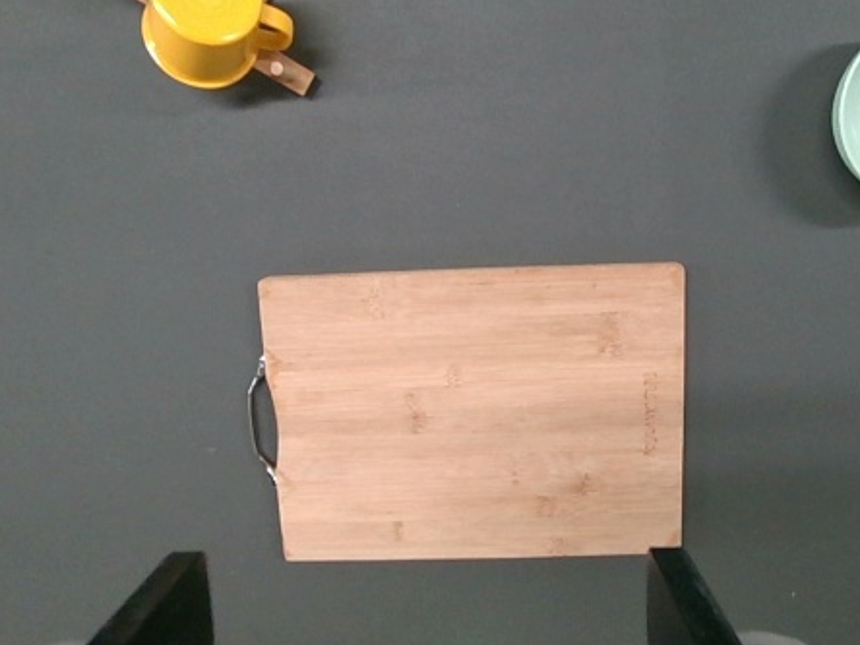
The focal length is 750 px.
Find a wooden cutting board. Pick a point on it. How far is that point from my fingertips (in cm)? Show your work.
Where the fingertips would meet: at (431, 598), depth ≈ 16.4 cm
Wooden cutting board: at (469, 413), depth ≈ 59.9 cm
Forward = object depth - fingertip depth = 59.9 - 16.4 = 43.5 cm
Right of the fingertips ≈ 0.3 cm
Down from the fingertips ≈ 1.7 cm
Total distance = √(forward² + right² + down²) = √(43.5² + 0.3² + 1.7²) = 43.5 cm
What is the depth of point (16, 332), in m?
0.61
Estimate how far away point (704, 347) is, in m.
0.59
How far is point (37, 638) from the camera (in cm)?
65.7
